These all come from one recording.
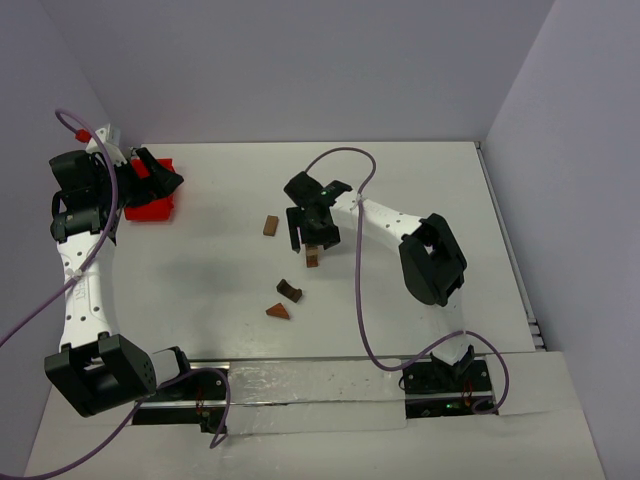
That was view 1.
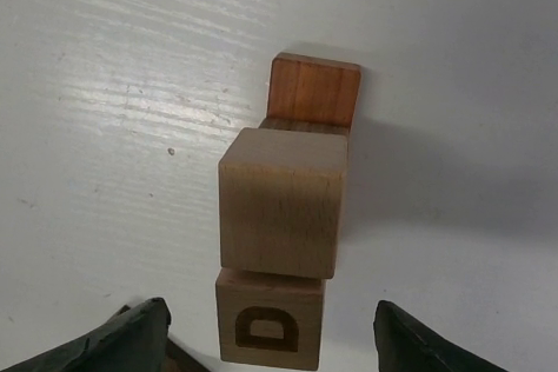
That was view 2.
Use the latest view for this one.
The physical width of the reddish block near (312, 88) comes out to 0.029 metres.
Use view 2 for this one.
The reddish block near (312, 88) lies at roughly 0.155 metres from the camera.
